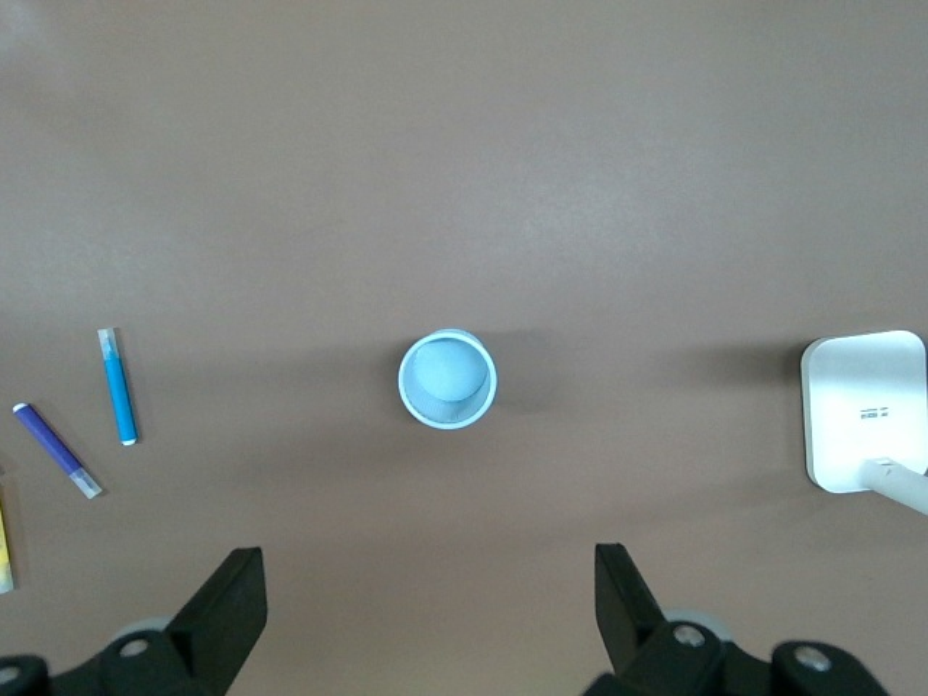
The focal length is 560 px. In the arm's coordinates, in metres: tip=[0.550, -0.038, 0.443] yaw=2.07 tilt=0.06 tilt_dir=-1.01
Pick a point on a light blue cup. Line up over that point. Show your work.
Light blue cup: pixel (445, 370)
Where the gripper would land: (477, 357)
Offset right in the image ~ -0.034 m
Offset up in the image ~ -0.014 m
Image right, in the arm's axes = (cos(yaw), sin(yaw)) = (cos(2.07), sin(2.07)) = (-0.479, 0.878)
Image up, in the arm's axes = (-sin(yaw), cos(yaw)) = (-0.878, -0.479)
Move = offset right * image right + offset up * image up = -0.034 * (-0.479, 0.878) + (-0.014) * (-0.878, -0.479) = (0.029, -0.023) m
New position = tip + move = (0.550, -0.038) + (0.029, -0.023) = (0.579, -0.061) m
Length of the move = sqrt(0.029**2 + (-0.023)**2) = 0.037 m
Lined up before moving (within 0.02 m)? 0.037 >= 0.02, so no
